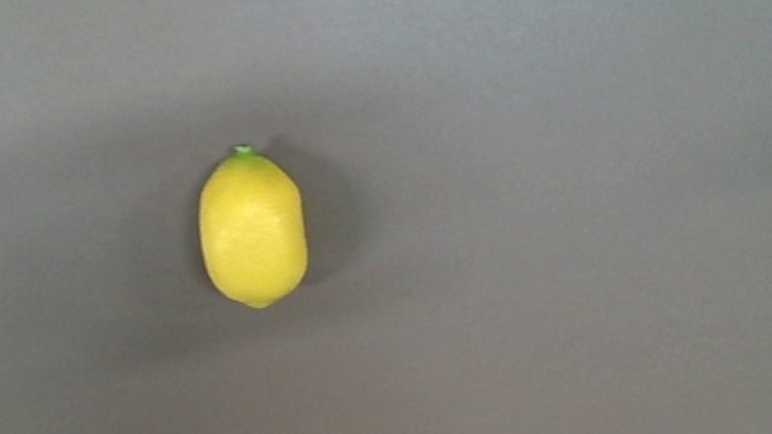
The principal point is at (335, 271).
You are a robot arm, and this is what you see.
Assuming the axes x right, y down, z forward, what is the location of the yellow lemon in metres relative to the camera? (-0.043, -0.024, 0.391)
